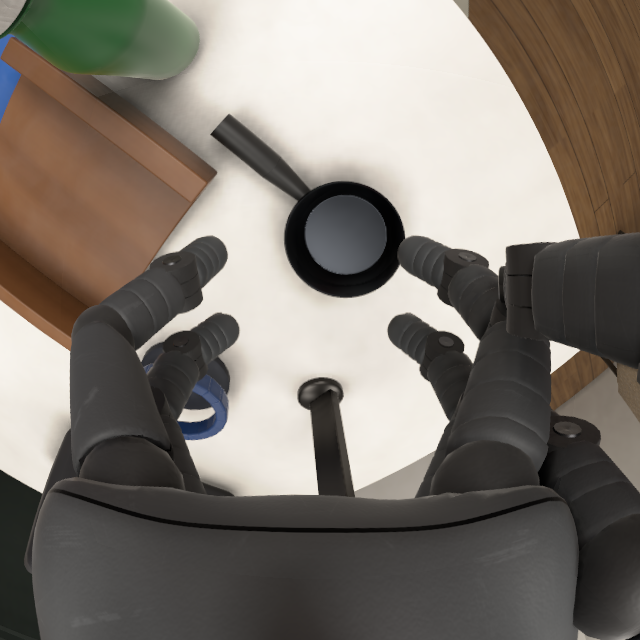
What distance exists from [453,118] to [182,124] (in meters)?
0.23

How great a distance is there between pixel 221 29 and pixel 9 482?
2638mm

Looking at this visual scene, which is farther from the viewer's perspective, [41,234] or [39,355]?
[39,355]

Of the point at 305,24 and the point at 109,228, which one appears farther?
the point at 109,228

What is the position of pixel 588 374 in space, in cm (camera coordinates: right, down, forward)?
(205.3, 41.7, 191.4)

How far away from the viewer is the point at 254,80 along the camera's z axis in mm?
206

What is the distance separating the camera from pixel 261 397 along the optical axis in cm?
42.0

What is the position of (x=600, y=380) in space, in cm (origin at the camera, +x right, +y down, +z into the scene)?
(223.0, 48.1, 192.4)

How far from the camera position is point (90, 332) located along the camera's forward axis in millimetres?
65

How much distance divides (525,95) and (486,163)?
3.462 feet

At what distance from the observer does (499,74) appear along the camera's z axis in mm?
206

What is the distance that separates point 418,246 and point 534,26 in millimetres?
1367

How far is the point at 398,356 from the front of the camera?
0.40 meters

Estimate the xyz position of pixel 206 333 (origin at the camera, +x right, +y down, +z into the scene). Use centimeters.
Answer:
(-4.7, 0.6, 13.0)

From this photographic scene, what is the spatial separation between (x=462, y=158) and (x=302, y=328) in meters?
0.24

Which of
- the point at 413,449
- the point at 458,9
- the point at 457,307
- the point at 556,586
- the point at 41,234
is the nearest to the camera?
the point at 556,586

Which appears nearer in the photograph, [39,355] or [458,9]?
[458,9]

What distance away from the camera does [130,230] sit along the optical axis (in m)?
0.25

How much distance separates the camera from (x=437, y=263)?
0.11 meters

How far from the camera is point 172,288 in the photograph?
0.304 ft

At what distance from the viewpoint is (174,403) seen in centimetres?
10.4

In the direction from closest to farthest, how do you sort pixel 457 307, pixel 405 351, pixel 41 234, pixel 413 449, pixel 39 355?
pixel 457 307 → pixel 405 351 → pixel 41 234 → pixel 39 355 → pixel 413 449

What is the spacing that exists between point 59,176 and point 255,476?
0.56 metres
